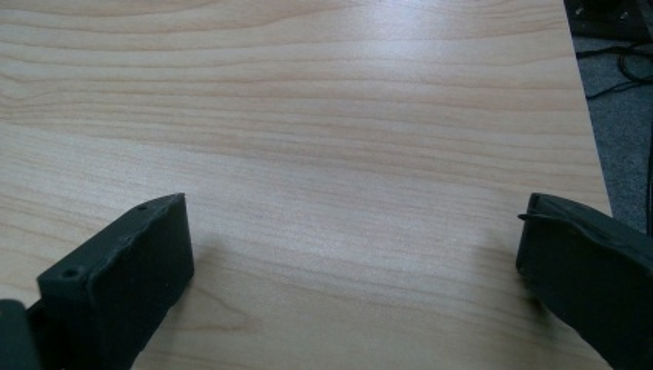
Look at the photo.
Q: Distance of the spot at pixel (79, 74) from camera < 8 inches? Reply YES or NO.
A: YES
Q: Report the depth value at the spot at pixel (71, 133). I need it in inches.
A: Approx. 4.6 inches
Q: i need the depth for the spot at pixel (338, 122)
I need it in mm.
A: Approx. 119 millimetres
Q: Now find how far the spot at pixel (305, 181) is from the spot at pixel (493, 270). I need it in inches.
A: Approx. 2.4 inches
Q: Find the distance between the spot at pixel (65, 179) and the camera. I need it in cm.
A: Approx. 10.9 centimetres
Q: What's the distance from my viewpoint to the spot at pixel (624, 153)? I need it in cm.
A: Approx. 89.8 centimetres
